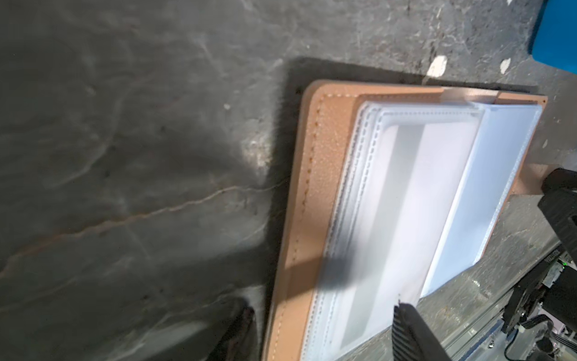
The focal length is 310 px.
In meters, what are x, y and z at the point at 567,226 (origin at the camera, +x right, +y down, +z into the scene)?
(0.155, 0.024, 0.153)

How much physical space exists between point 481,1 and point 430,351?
0.10 m

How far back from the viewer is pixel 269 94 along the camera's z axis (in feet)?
0.23

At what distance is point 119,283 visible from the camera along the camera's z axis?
73mm

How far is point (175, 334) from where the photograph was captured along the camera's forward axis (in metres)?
0.09

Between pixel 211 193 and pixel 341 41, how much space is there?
0.155 feet

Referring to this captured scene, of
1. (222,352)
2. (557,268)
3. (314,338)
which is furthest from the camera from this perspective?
(557,268)

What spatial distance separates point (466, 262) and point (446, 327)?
86mm

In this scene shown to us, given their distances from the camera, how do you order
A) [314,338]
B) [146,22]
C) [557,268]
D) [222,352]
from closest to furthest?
1. [146,22]
2. [222,352]
3. [314,338]
4. [557,268]

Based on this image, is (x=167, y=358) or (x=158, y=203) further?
(x=167, y=358)

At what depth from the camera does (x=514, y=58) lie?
12.1 cm

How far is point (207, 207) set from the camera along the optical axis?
76 mm

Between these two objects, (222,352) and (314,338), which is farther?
(314,338)

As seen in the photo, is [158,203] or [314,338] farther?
[314,338]

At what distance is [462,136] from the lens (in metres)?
0.10

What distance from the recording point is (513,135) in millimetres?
134

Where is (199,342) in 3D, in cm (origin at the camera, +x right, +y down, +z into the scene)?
(-2.4, 4.2, 9.4)

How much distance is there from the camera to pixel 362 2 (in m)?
0.07

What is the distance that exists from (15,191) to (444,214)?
129 mm

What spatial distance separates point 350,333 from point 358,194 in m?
0.06

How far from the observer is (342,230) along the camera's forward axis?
0.09 metres

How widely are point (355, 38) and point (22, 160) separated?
70 millimetres

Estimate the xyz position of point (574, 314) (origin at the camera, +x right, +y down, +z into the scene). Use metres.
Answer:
(0.341, 0.150, 0.334)
